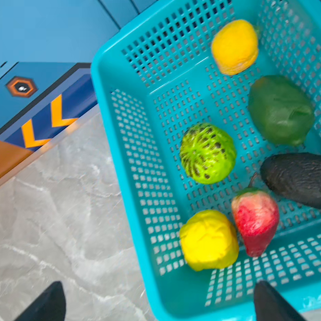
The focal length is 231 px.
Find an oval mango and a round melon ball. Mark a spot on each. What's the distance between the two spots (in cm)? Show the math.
Oval mango: pixel (280, 109), depth: about 26.0 cm
Round melon ball: pixel (207, 153), depth: about 27.2 cm
Offset across the image: about 9.3 cm
Depth offset = 27.2 - 26.0 = 1.2 cm
Total distance = sqrt(offset across the image^2 + depth offset^2) = sqrt(9.3^2 + 1.2^2) = 9.4 cm
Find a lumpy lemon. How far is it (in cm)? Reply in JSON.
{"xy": [208, 240], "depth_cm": 25.6}
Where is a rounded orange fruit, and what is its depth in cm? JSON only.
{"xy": [234, 45], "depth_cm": 30.1}
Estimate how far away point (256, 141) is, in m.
0.32
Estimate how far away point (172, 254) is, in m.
0.27
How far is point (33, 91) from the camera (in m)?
0.41
